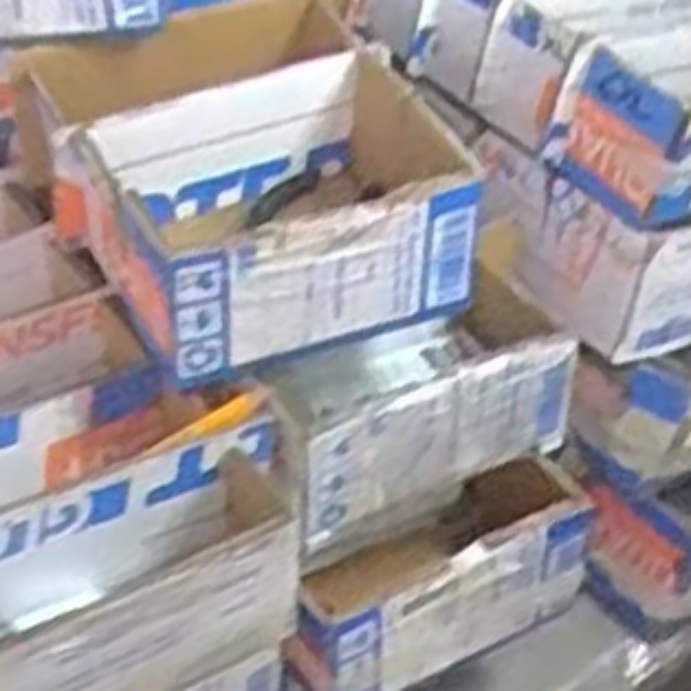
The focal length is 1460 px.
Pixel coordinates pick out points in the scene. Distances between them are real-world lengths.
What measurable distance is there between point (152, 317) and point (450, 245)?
5.62 inches

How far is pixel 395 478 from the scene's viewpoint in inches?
27.30

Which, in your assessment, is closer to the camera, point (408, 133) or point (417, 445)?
point (417, 445)

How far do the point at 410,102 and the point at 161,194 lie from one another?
141 mm

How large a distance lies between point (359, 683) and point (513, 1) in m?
0.35

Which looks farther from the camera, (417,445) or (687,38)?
(687,38)

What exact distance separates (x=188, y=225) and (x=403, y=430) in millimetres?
165

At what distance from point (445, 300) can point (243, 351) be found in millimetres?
105

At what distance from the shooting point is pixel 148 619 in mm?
575

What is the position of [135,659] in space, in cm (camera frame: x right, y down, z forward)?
(-8.5, 12.7, 58.8)

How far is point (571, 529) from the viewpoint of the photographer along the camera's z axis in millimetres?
725

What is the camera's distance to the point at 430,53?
0.84 meters

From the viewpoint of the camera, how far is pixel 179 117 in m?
0.70

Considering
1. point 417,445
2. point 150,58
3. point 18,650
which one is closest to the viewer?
point 18,650

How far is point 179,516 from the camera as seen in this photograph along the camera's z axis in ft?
2.13

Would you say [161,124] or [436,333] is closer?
[161,124]

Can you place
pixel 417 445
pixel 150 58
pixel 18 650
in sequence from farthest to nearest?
pixel 150 58, pixel 417 445, pixel 18 650

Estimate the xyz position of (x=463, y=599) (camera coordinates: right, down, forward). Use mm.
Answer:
(57, 123, 710)

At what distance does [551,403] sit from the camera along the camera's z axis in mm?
723

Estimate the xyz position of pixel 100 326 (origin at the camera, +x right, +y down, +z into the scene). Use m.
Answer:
(-0.122, -0.009, 0.723)

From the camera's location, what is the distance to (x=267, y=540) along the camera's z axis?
1.964 ft

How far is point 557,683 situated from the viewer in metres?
0.84

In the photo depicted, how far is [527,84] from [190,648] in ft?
1.17
